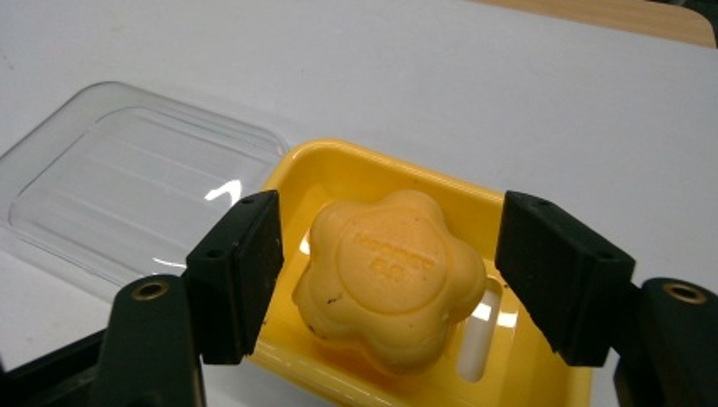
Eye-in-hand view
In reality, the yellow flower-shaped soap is 6 centimeters wide.
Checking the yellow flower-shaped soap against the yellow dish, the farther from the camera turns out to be the yellow dish.
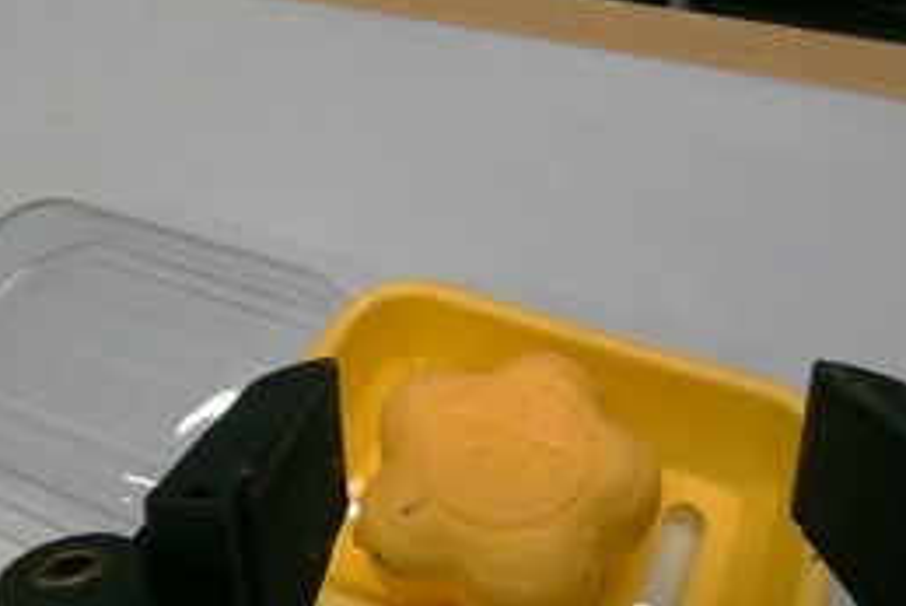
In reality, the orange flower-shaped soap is 6 centimeters wide.
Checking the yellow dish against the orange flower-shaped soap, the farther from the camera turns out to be the yellow dish.
